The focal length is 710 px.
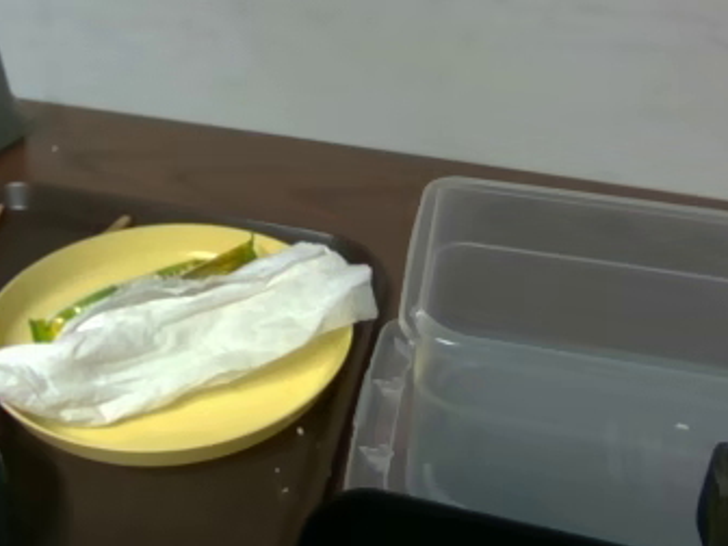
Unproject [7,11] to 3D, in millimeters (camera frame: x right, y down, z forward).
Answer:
(-325, -238, 620)

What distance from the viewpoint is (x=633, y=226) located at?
32.9 centimetres

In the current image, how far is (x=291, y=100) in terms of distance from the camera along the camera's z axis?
0.617 meters

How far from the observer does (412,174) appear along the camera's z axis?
58.5 centimetres

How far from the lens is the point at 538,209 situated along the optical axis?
32.8cm

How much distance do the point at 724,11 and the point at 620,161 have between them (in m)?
0.134

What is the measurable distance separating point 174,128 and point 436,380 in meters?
0.381

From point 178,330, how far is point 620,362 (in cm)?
22.6

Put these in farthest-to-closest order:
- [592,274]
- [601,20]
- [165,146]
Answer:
[165,146], [601,20], [592,274]

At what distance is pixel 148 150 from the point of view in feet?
1.897

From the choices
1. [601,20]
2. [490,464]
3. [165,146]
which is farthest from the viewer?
[165,146]

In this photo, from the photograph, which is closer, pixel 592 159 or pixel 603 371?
pixel 603 371

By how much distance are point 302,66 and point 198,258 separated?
250 mm

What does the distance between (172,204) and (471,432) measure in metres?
0.271

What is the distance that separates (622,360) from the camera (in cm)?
37.2

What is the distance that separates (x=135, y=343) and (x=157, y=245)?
0.111m

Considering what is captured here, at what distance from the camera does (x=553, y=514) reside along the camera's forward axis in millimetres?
295

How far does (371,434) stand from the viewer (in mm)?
325

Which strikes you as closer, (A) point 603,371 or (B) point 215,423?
(B) point 215,423

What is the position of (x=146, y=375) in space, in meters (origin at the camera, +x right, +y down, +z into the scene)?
(-0.101, 0.048, 0.325)

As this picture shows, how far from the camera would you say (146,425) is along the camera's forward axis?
31.8cm

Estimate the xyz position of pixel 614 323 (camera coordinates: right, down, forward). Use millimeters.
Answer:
(128, 26, 363)

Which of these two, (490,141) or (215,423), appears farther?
(490,141)
